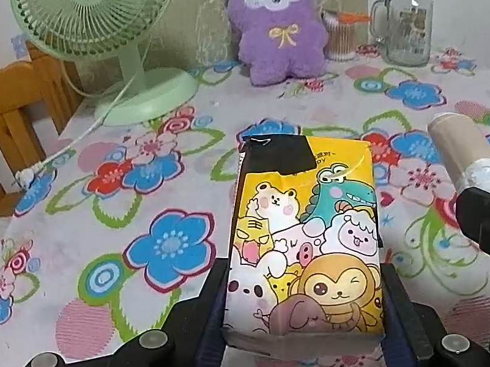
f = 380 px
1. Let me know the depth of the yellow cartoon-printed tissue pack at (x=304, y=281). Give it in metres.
0.104
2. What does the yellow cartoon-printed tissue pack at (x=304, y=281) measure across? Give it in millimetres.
44
